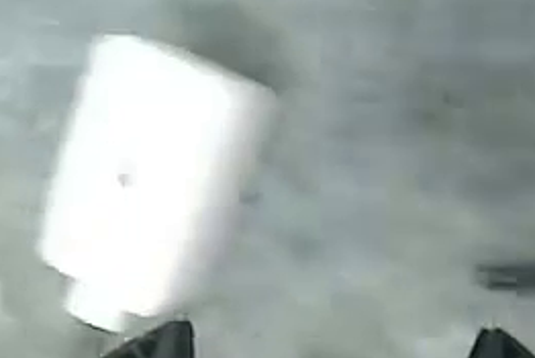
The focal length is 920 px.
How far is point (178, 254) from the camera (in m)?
0.179
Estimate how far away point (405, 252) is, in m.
0.183
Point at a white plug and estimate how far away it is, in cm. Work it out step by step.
Position in the image: (166, 129)
Edges: (57, 161), (229, 219)
Span in the image = sqrt((229 - 57)**2 + (219 - 161)**2) = 182 px
Actual span ~ 3.6 cm
Distance from the camera = focal length * actual span / span in the image = 920 * 3.6 / 182 = 18.2 cm
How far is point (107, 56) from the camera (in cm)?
18.0
